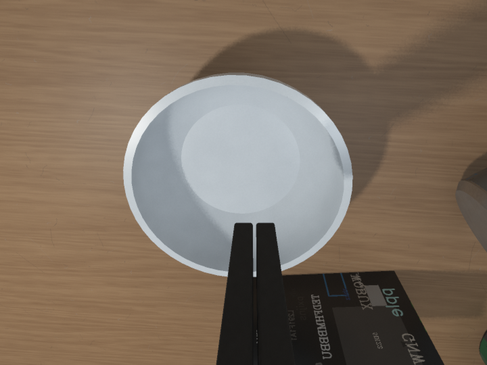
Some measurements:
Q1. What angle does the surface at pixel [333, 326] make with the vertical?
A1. 0°

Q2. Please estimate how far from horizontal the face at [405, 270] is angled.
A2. 0°

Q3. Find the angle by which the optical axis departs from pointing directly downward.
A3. 28°

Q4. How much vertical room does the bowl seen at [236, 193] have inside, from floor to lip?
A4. 3.4 cm

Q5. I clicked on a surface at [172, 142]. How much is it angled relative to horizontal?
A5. 43°

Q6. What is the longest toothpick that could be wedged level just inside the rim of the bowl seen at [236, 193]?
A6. 10.2 cm

